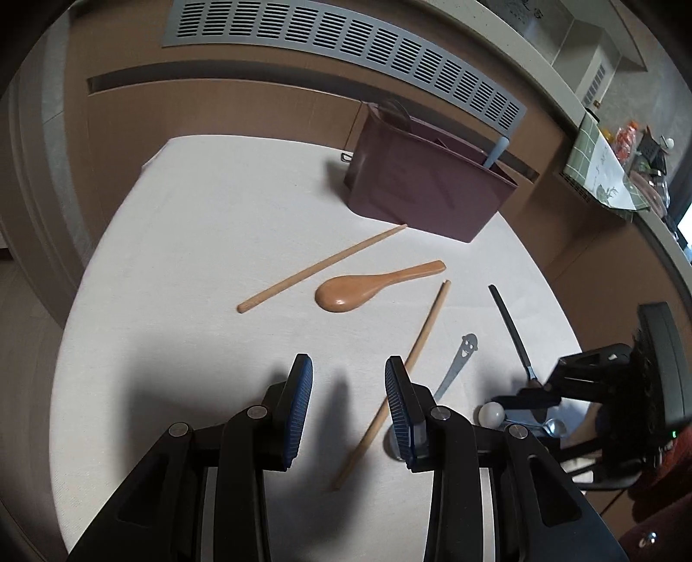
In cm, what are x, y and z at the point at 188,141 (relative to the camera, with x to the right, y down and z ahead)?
(-21.8, -20.8, 27.6)

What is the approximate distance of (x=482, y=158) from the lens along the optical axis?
0.292m

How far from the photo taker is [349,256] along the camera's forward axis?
0.761ft

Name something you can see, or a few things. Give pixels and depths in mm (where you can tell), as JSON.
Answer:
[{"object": "metal smiley-handled spoon", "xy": [459, 363], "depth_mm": 199}, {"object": "cloth", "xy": [606, 173]}, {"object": "maroon utensil holder", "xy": [424, 186], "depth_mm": 249}, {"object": "black-handled utensil", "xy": [513, 333], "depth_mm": 245}, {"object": "grey vent grille", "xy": [346, 43]}, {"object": "white round table", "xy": [182, 242], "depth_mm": 182}]

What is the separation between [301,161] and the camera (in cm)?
31.3

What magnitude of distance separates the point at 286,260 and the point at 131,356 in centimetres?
13.6

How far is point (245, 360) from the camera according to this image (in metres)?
0.148

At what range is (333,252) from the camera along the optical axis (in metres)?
0.229

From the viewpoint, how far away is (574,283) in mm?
674

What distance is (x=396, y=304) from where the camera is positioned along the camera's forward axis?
0.216 m

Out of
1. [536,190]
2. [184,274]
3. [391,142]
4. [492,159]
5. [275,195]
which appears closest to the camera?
[184,274]

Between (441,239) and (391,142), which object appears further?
(441,239)

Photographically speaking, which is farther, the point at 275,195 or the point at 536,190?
the point at 536,190

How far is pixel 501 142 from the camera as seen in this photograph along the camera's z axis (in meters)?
0.272

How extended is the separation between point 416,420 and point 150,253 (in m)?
0.210

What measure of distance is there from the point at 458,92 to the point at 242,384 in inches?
18.37

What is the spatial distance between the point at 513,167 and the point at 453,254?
0.348 m

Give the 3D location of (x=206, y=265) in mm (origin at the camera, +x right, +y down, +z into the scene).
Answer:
(-105, -20, 178)
